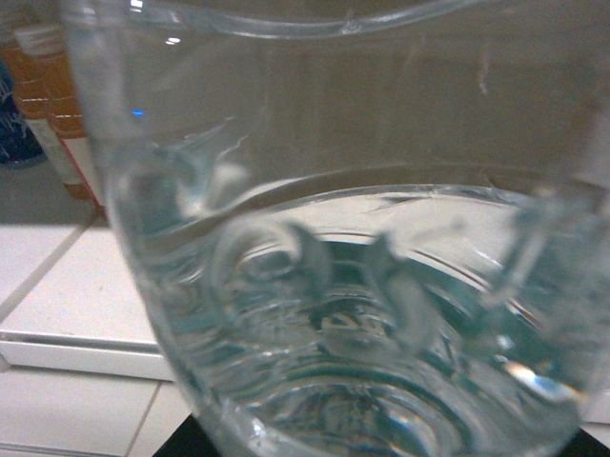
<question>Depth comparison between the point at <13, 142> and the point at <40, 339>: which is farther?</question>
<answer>The farther one is the point at <13, 142>.</answer>
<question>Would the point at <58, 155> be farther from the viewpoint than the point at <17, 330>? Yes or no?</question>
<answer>Yes</answer>
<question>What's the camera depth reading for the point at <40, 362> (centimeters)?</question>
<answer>Roughly 33.0 cm.</answer>
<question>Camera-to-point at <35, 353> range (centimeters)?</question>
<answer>It's 32.7 cm away.</answer>
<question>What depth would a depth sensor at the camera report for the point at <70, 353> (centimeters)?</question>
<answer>Roughly 32.0 cm from the viewpoint.</answer>
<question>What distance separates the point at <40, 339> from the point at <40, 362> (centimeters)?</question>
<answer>About 2.1 cm, straight-line.</answer>
